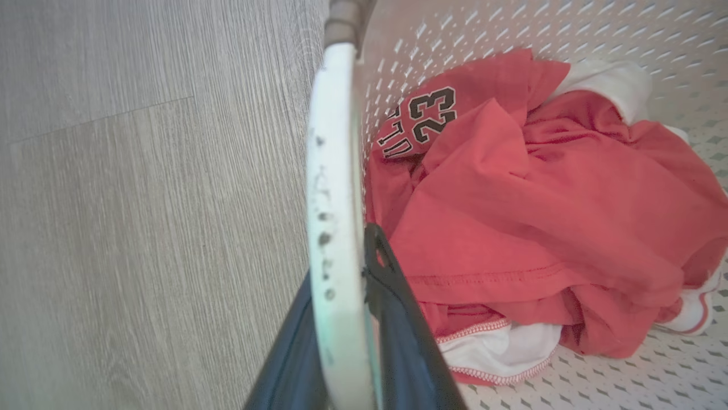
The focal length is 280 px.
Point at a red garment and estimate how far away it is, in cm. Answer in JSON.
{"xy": [552, 218], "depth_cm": 13.7}
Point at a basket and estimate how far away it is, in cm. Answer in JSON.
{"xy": [428, 35], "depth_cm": 15.0}
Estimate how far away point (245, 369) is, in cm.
22.9
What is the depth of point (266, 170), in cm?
24.5
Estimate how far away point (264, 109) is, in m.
0.253
